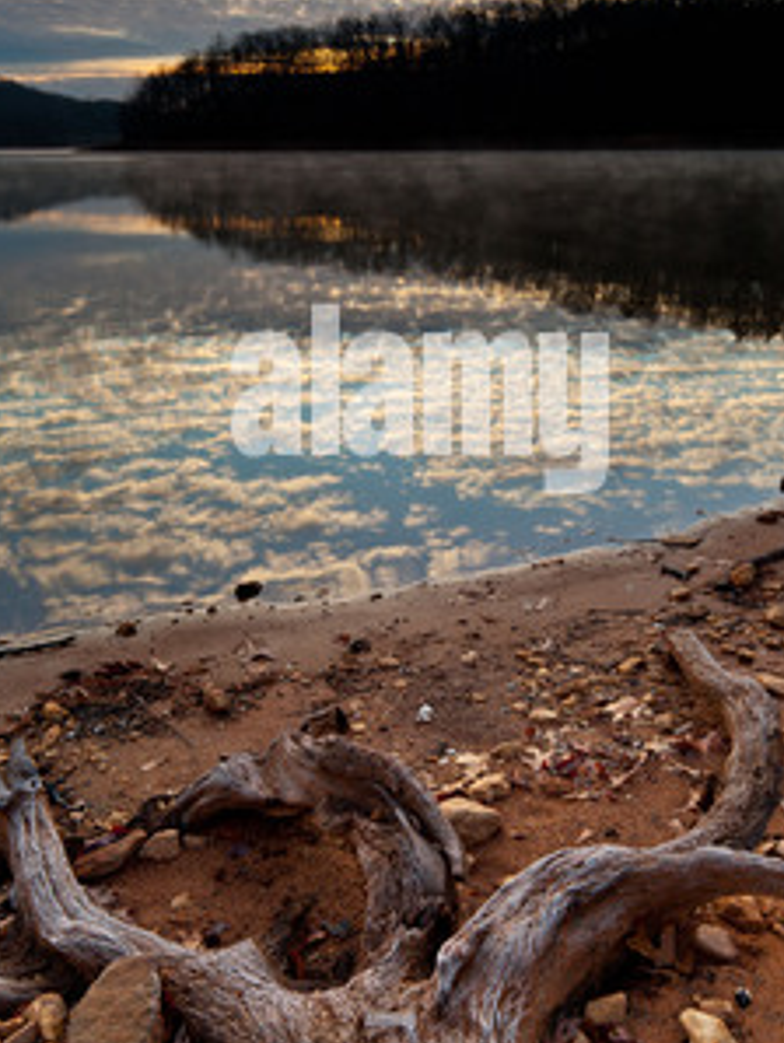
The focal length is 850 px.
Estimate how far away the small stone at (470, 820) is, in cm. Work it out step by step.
Edges: (453, 797), (485, 845)
Actual size ≈ 24.2 cm
Size in the image = sqrt((485 - 453)^2 + (845 - 797)^2) = 58 px
Depth = focal length * actual size / size in the image = 850 * 24.2 / 58 = 354.7 cm
